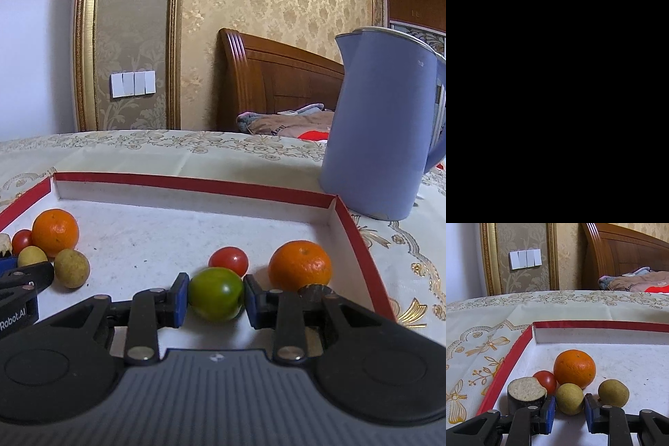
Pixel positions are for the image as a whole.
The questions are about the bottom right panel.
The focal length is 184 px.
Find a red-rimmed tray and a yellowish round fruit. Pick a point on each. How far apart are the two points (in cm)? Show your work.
Red-rimmed tray: at (620, 325), depth ~ 25.3 cm
Yellowish round fruit: at (570, 398), depth ~ 15.2 cm
Gap across the image ~ 10.6 cm
Depth gap = 25.3 - 15.2 = 10.1 cm
Distance = sqrt(gap across the image**2 + depth gap**2) = sqrt(10.6**2 + 10.1**2) = 14.6 cm
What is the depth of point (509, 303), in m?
0.461
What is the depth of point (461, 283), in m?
0.715
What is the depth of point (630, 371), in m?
0.212
